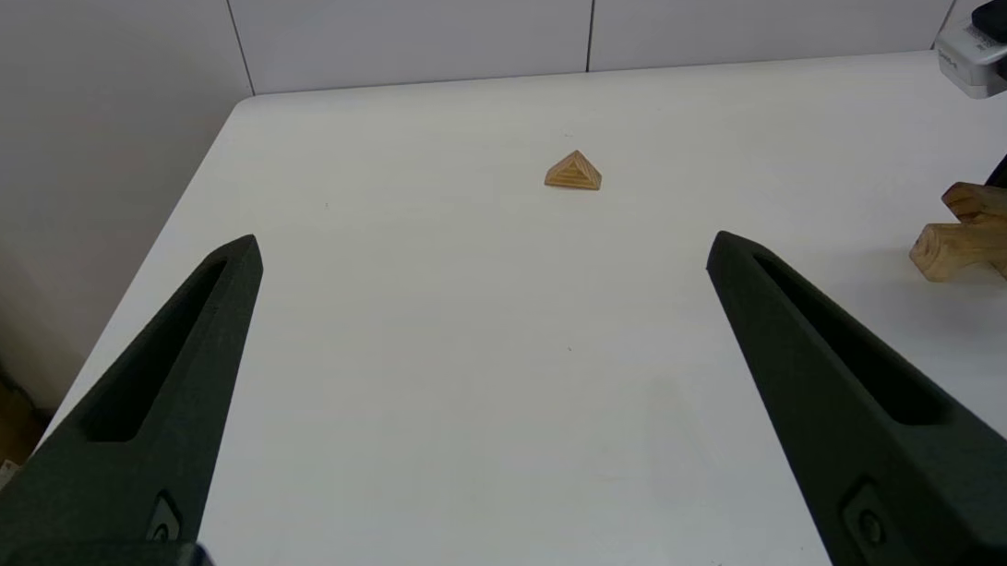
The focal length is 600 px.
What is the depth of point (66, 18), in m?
0.654
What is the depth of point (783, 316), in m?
0.098
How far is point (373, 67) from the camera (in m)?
0.701
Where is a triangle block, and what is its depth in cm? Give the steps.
Location: (574, 174)
Endpoints: (552, 167), (598, 171)
Size in the image = √((598 − 552)² + (171 − 167)²) = 46 px
Real size ≈ 4.0 cm
Distance = focal length × real size / size in the image = 600 × 4.0 / 46 = 52.2 cm
